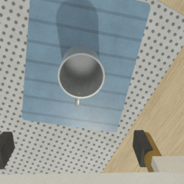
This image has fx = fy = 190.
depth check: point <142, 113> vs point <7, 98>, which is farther point <142, 113>
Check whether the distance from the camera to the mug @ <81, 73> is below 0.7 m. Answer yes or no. Yes.
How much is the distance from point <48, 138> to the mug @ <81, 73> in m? 0.197
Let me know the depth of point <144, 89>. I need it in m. 0.466
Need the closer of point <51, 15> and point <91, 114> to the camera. point <51, 15>
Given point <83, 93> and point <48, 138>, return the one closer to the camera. point <83, 93>
